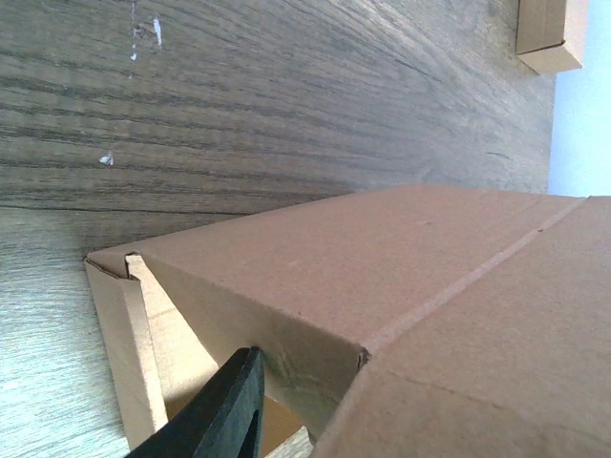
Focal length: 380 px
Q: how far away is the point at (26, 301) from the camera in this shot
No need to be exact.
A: 0.14 m or so.
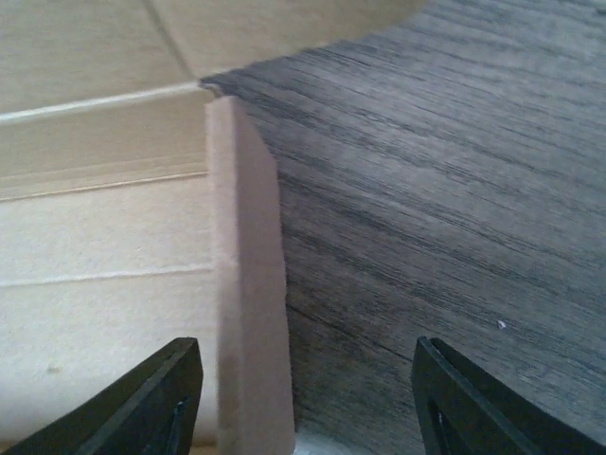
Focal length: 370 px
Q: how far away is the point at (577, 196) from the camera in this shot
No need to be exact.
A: 0.11 m or so.
